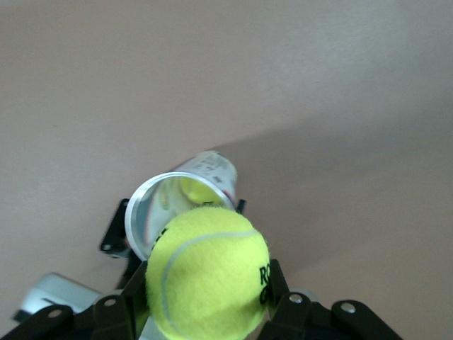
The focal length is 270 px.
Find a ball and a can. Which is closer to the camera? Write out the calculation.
Ball: pixel (208, 268), depth ≈ 13.0 cm
Can: pixel (203, 180), depth ≈ 18.4 cm
Compare the depths: 13.0 < 18.4
Closer to the camera: ball
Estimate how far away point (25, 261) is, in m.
0.42
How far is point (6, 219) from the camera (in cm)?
41.5
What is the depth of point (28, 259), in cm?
42.4
